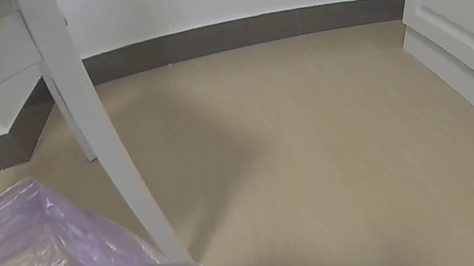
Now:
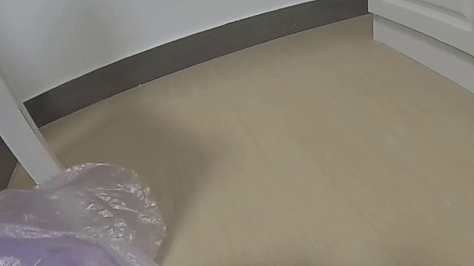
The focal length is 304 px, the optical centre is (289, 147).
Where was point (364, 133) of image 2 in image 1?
[387, 149]
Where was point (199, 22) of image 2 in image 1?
[235, 10]
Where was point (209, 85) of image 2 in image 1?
[241, 75]
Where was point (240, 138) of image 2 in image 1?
[270, 136]
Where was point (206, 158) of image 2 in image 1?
[236, 153]
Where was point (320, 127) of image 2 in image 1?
[346, 137]
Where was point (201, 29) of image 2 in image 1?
[237, 17]
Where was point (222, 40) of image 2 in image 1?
[256, 30]
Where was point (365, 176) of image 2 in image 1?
[384, 191]
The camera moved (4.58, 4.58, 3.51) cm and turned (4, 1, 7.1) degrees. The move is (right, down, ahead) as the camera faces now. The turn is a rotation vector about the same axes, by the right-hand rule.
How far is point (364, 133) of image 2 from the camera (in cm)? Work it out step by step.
Same point in image 1: (387, 149)
Lens distortion: small
Without the rotation = (387, 149) rotated by (-4, -1, -7.1) degrees = (382, 158)
Shift in y = 158 - 133 = 25 px
Pixels from centre = 158 - 147 = 11 px
Depth = (focal length * move down - pixels from centre * move ahead) / shift = (304 * 4.58 - 11 * 3.51) / 25 = (1392.32 - 38.61) / 25 = 1353.71 / 25 = 54.1 cm
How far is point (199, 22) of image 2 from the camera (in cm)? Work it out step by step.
Same point in image 1: (235, 10)
Lens distortion: too large to triangulate
Depth ≈ 83.4 cm
